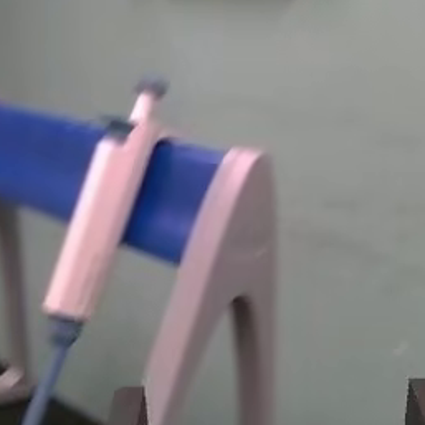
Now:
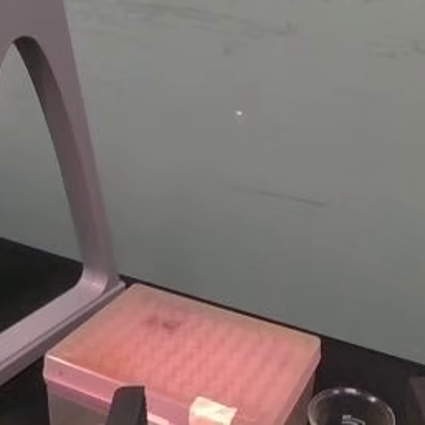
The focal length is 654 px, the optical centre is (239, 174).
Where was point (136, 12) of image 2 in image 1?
[306, 240]
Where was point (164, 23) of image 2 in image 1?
[331, 255]
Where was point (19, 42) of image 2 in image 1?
[235, 300]
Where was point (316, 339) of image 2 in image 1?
out of view
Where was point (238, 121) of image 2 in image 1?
[394, 363]
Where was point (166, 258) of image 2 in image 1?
out of view
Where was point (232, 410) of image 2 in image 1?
out of view
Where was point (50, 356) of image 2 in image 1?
out of view
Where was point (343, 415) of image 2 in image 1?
out of view
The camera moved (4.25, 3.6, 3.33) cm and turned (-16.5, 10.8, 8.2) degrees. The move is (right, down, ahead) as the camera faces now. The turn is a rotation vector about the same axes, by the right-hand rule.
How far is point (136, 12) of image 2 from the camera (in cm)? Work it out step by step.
Same point in image 1: (306, 240)
Lens distortion: small
Without the rotation = (306, 240) rotated by (16.5, -10.8, -8.2) degrees = (177, 49)
Disparity in x = 177 - 136 = 41 px
Pixels from centre = 177 - 239 = -62 px
Depth = (focal length * move right - pixels from centre * move ahead) / disparity = (654 * 4.25 - (-62) * 3.33) / 41 = (2779.5 - (-206.46)) / 41 = 2985.96 / 41 = 72.8 cm
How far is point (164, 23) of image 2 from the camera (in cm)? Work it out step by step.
Same point in image 1: (331, 255)
Lens distortion: small
Without the rotation = (331, 255) rotated by (16.5, -10.8, -8.2) degrees = (204, 60)
Disparity in x = 204 - 164 = 40 px
Pixels from centre = 204 - 239 = -35 px
Depth = (focal length * move right - pixels from centre * move ahead) / disparity = (654 * 4.25 - (-35) * 3.33) / 40 = (2779.5 - (-116.55)) / 40 = 2896.05 / 40 = 72.4 cm
